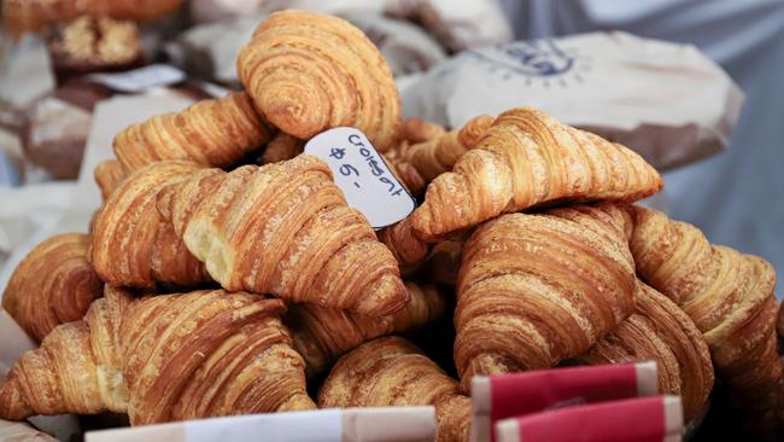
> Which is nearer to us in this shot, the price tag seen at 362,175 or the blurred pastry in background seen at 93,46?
price tag
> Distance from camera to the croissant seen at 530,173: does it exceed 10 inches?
yes
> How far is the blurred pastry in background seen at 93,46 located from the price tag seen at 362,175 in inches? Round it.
22
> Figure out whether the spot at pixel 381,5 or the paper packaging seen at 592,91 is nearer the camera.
paper packaging seen at 592,91
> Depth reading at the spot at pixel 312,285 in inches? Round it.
28
